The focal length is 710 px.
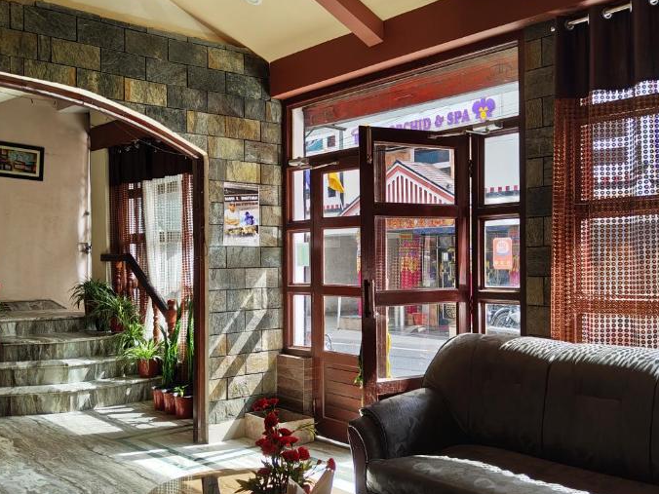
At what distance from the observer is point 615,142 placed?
340 cm

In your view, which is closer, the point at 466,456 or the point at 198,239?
the point at 466,456

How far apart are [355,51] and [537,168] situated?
1578 millimetres

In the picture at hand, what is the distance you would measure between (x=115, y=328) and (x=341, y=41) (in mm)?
4313

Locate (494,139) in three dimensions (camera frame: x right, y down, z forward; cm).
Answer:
(99, -64, 421)

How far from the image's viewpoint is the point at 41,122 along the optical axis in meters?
8.28

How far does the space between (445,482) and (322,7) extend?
3.07 m

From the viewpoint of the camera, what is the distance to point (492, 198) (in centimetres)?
422

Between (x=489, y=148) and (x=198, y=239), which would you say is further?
(x=198, y=239)

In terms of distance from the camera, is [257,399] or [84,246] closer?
[257,399]

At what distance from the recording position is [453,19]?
4046 mm

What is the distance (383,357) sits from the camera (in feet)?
13.8

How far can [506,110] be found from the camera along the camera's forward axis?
4.10 metres

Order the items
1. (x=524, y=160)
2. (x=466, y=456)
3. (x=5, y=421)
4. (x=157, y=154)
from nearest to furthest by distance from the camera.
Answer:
(x=466, y=456) < (x=524, y=160) < (x=5, y=421) < (x=157, y=154)

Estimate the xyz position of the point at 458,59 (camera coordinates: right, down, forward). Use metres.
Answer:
(0.78, -1.13, 4.26)

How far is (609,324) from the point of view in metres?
3.44

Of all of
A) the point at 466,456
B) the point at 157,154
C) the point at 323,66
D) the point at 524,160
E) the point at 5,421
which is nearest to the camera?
the point at 466,456

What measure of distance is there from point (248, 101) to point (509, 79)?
2073 millimetres

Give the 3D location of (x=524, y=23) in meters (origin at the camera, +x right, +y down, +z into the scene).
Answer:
(1.05, -1.20, 3.76)

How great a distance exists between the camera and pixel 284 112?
5.52 meters

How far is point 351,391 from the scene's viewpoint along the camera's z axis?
16.2ft

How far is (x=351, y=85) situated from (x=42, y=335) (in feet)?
14.3

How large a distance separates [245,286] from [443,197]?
1.74 meters
